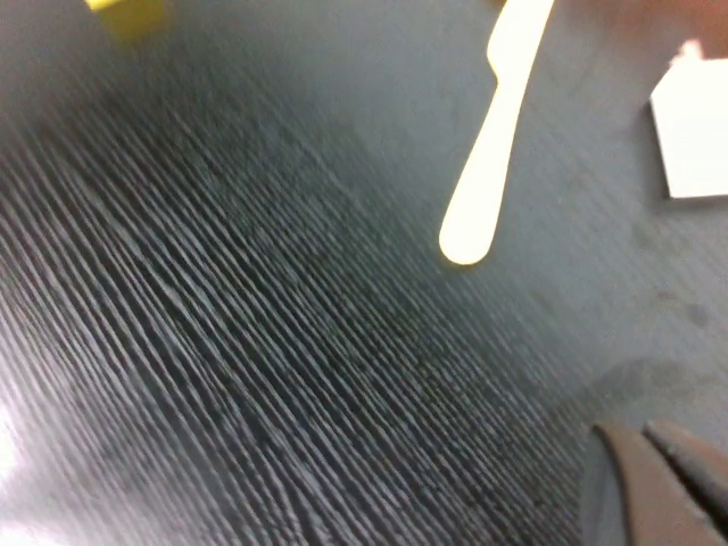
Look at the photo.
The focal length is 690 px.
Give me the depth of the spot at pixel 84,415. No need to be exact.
Depth: 12 in.
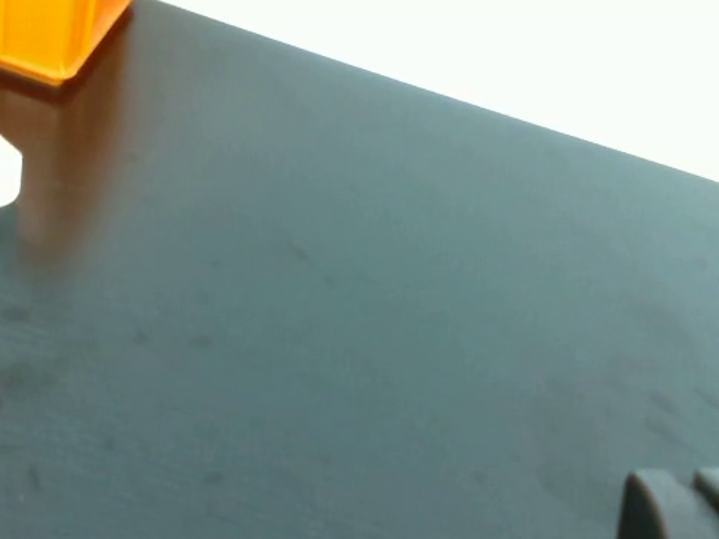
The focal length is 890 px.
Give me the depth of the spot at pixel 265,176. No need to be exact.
Depth: 18 in.
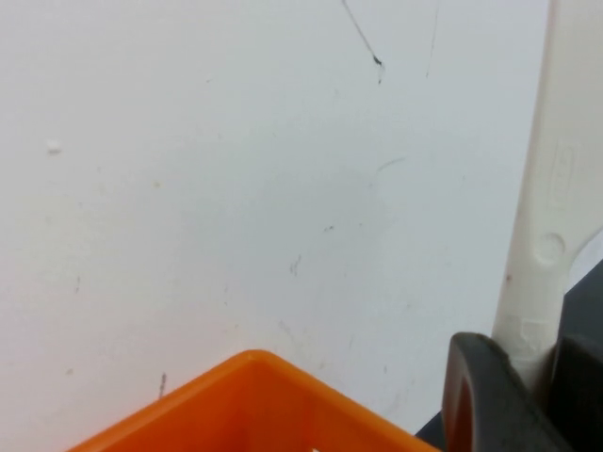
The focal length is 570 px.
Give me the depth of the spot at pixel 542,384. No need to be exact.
Depth: 5 in.
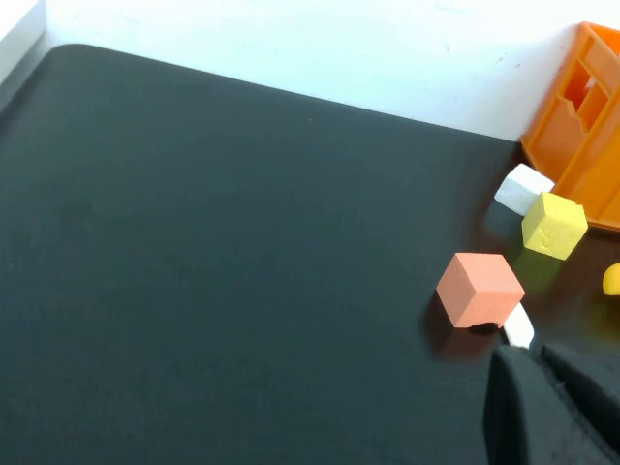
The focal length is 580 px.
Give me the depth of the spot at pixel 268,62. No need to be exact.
Depth: 24 in.
